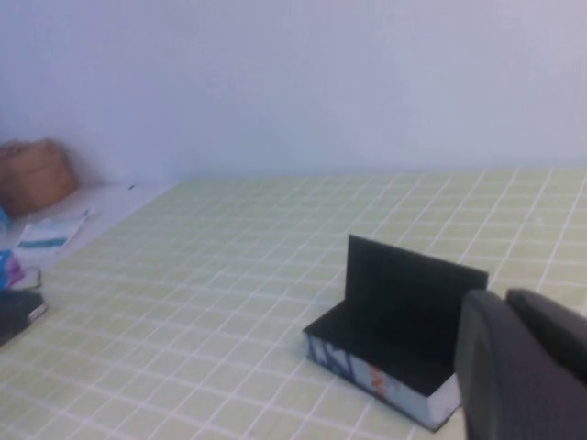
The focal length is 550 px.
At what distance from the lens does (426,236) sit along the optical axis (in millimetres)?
724

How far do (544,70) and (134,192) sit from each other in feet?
2.96

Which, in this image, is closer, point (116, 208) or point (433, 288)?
point (433, 288)

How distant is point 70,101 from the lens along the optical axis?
125.9 centimetres

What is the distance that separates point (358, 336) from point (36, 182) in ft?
3.38

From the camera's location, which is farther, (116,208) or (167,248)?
(116,208)

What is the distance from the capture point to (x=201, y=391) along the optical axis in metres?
0.57

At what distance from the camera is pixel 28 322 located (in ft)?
2.60

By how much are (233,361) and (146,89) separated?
71.6cm

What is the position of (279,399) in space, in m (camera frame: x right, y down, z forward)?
(-0.012, 0.159, 0.529)

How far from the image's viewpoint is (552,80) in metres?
0.74

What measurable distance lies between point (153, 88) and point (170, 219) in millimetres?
269

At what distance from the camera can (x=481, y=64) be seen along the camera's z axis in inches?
30.52

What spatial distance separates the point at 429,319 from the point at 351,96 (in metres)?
0.52

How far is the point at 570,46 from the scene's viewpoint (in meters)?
0.71

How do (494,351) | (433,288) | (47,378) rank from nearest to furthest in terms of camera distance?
1. (494,351)
2. (433,288)
3. (47,378)

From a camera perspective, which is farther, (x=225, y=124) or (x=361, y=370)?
(x=225, y=124)

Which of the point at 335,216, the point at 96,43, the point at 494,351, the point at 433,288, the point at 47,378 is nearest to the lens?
the point at 494,351

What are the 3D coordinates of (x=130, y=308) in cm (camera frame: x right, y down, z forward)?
(-22.5, 10.7, 78.0)

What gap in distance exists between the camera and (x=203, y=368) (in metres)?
0.60

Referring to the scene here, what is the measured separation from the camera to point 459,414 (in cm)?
45.5

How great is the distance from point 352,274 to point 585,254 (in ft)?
0.81

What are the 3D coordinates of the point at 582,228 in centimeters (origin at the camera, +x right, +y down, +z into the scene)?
(32.8, -0.4, 63.3)
